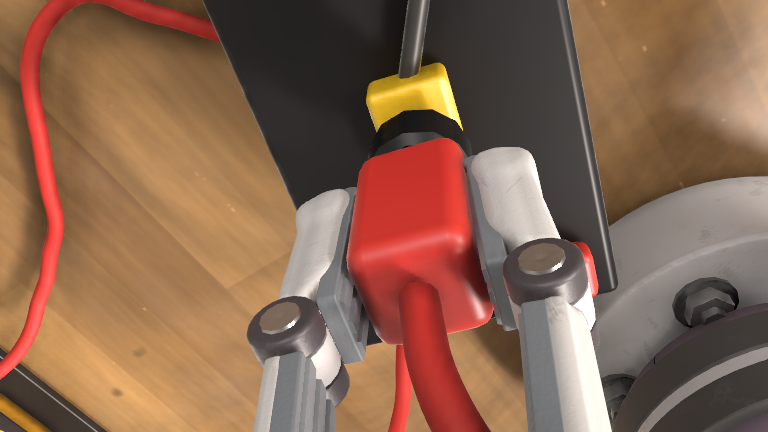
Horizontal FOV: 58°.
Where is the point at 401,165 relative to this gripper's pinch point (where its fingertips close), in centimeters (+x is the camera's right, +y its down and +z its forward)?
(-0.3, -1.6, 0.7)

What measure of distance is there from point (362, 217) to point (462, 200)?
1.8 cm

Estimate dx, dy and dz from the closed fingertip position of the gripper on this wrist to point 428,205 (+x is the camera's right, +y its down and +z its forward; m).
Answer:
(0.001, -0.008, -0.009)

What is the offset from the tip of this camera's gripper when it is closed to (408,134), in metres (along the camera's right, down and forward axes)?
(-0.002, -0.023, 0.017)

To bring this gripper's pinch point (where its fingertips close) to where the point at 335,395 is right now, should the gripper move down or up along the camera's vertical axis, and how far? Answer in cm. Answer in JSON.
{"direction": "down", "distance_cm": 2.3}

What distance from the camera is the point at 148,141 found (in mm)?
308

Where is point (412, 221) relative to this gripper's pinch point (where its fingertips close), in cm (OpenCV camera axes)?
(-0.2, -0.5, -1.2)

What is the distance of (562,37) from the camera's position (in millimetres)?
169

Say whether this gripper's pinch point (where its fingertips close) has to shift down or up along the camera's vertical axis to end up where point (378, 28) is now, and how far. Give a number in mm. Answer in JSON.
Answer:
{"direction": "up", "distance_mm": 51}

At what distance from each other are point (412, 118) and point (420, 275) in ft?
0.160

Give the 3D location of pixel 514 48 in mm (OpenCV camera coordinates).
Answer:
(32, -41, 171)

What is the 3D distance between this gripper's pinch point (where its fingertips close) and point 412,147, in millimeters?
23

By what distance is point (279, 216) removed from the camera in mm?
326

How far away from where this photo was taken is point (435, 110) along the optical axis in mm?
167

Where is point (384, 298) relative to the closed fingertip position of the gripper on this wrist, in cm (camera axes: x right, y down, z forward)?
(-0.7, 0.8, -1.2)

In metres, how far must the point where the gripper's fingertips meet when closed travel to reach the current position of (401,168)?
0.017

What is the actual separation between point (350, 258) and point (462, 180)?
2.7 centimetres

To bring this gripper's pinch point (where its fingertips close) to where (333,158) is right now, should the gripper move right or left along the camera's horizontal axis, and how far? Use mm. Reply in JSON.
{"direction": "left", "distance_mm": 20}

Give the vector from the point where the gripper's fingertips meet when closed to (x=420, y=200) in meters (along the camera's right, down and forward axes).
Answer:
(0.000, -0.009, -0.007)

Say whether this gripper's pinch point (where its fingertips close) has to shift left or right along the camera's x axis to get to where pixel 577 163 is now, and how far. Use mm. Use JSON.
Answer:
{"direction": "right", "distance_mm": 45}
